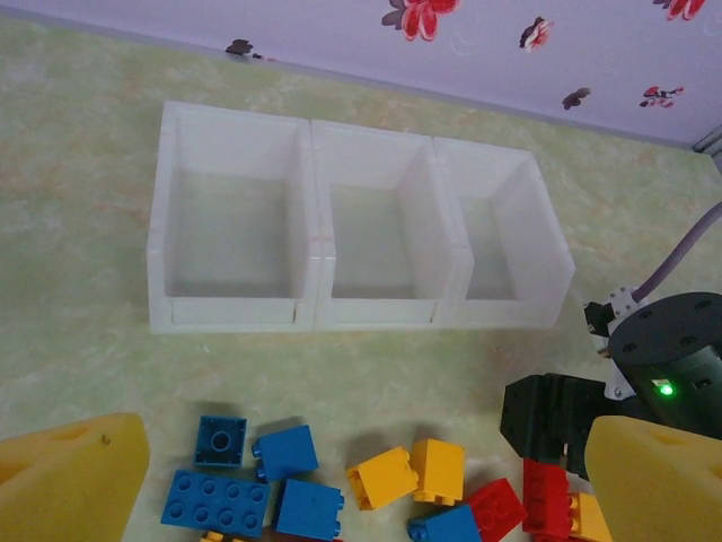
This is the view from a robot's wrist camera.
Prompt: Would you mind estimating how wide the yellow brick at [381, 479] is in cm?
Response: 3.2

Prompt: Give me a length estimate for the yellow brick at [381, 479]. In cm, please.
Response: 4.8

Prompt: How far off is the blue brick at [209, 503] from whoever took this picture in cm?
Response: 29.0

